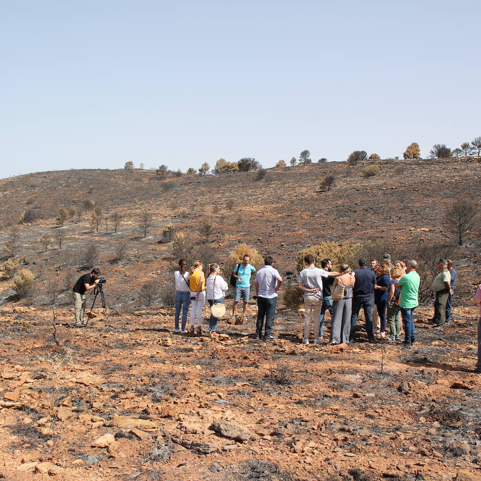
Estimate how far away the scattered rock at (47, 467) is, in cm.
423.0
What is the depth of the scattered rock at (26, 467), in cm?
428.1
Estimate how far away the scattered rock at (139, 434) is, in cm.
493.0
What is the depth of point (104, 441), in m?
4.746
